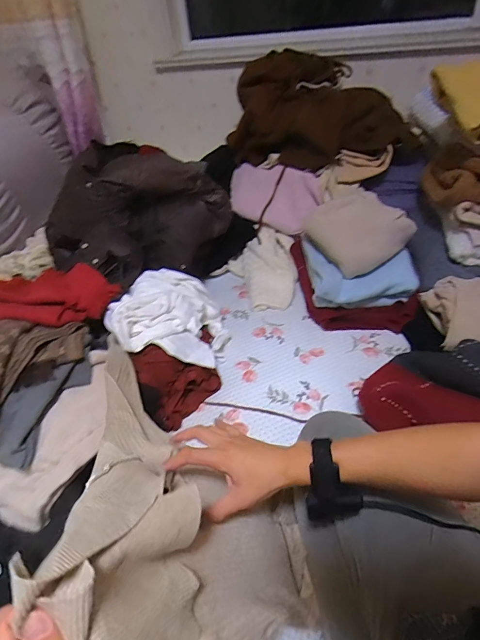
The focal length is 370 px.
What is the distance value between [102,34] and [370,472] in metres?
1.783

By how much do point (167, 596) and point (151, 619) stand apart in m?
0.025

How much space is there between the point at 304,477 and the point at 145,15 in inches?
65.41

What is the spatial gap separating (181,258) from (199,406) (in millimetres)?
410

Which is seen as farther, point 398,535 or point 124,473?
point 398,535

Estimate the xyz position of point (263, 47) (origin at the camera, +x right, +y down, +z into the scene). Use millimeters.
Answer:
(90, -1061, 1452)

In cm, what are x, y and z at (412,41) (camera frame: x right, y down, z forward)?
(58.8, -94.7, 126.6)

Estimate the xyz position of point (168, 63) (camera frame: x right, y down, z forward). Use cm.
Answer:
(-28.6, -103.3, 150.1)

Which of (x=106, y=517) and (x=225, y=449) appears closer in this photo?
(x=106, y=517)

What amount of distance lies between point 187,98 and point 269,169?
728 mm

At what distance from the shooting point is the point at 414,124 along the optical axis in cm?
120.6

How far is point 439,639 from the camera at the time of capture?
40.1 cm

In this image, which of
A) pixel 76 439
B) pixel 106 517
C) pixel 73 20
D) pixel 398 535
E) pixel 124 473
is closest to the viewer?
pixel 106 517

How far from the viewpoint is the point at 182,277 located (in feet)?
3.070

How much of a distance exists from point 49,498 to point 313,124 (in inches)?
41.78

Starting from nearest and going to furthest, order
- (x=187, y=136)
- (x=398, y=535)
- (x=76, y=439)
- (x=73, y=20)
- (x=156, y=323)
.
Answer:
1. (x=398, y=535)
2. (x=76, y=439)
3. (x=156, y=323)
4. (x=73, y=20)
5. (x=187, y=136)

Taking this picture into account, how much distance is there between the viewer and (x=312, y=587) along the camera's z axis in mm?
511

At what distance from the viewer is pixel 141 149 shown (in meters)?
1.097

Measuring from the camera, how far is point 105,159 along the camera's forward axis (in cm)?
101.5

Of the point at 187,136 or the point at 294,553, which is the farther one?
the point at 187,136

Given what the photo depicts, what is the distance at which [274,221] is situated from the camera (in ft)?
4.120

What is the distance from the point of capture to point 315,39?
54.15 inches

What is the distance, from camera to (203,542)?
437 millimetres
